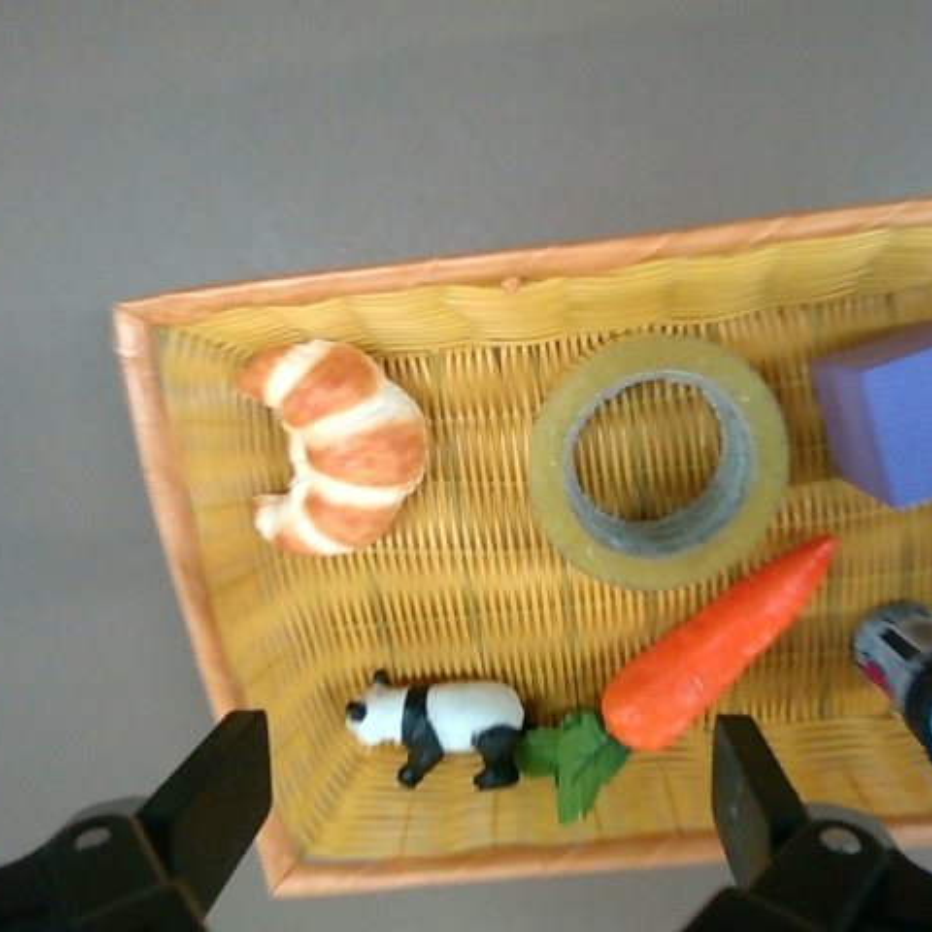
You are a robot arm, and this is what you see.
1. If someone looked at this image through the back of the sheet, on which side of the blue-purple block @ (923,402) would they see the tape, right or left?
right
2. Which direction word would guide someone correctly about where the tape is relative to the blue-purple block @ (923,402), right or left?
left
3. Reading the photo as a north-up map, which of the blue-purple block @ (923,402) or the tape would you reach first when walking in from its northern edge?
the blue-purple block
